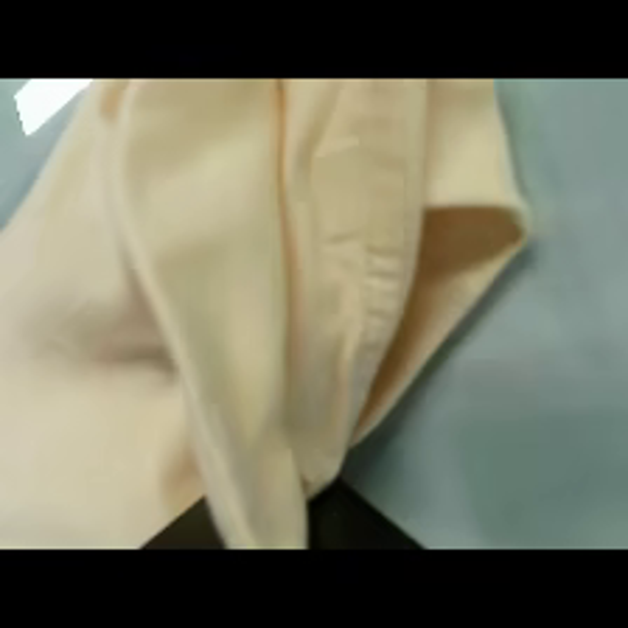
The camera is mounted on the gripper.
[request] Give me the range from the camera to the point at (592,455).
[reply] The distance between the lens and the point at (592,455) is 14.0 centimetres.
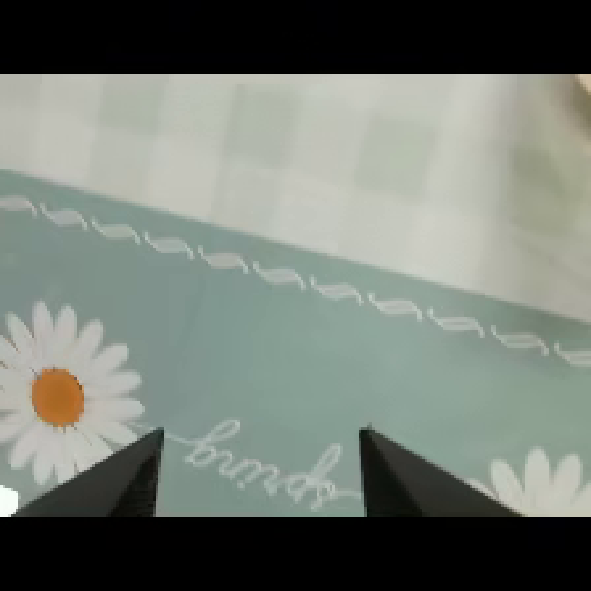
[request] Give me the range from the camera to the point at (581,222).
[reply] The distance between the lens and the point at (581,222) is 32.7 centimetres.
